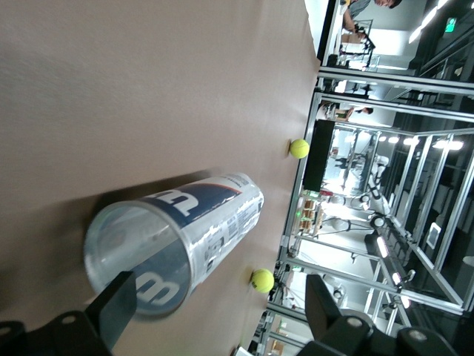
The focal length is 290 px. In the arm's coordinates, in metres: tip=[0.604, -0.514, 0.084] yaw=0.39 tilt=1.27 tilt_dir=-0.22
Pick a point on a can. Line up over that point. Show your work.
Can: pixel (167, 242)
Where the gripper would land: (187, 278)
Error right in the image ≈ 0.036 m (measured parallel to the ground, though from here the point appears left of the landing spot)
Error up in the image ≈ -0.023 m (measured parallel to the ground, though from here the point appears above the landing spot)
Image right, in the arm's axes = (cos(yaw), sin(yaw)) = (cos(0.39), sin(0.39)) = (0.925, 0.380)
Image up, in the arm's axes = (-sin(yaw), cos(yaw)) = (-0.380, 0.925)
Move = error right * image right + error up * image up = 0.036 * (0.925, 0.380) + (-0.023) * (-0.380, 0.925) = (0.042, -0.008) m
Target = tip + move = (0.604, -0.514) + (0.042, -0.008) = (0.646, -0.522) m
Length of the move = sqrt(0.042^2 + (-0.008)^2) = 0.043 m
Lined up to begin with (within 0.02 m)? 0.043 >= 0.02, so no
